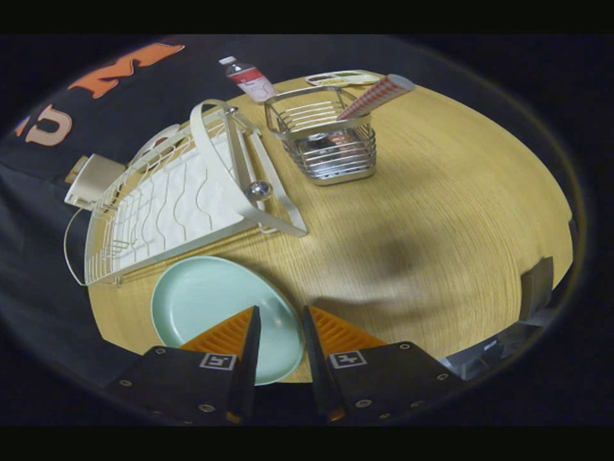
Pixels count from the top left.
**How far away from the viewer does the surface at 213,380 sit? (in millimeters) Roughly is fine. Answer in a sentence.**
Looking through the camera, the surface at 213,380 is about 52 mm away.

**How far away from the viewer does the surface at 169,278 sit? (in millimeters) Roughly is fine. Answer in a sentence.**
Looking through the camera, the surface at 169,278 is about 182 mm away.

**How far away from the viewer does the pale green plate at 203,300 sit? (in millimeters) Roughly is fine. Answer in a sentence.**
Looking through the camera, the pale green plate at 203,300 is about 185 mm away.

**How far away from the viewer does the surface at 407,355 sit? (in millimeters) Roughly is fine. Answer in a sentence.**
Looking through the camera, the surface at 407,355 is about 70 mm away.

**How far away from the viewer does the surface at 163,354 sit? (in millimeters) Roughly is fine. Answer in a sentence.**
Looking through the camera, the surface at 163,354 is about 59 mm away.

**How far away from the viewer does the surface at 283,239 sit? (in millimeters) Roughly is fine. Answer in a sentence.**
Looking through the camera, the surface at 283,239 is about 201 mm away.

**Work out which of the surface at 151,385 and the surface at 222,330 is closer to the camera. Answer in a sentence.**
Checking the surface at 151,385 against the surface at 222,330, the one with less depth is the surface at 151,385.

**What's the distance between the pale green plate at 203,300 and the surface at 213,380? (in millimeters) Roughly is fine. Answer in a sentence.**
A string stretched from the pale green plate at 203,300 to the surface at 213,380 would measure 156 mm.

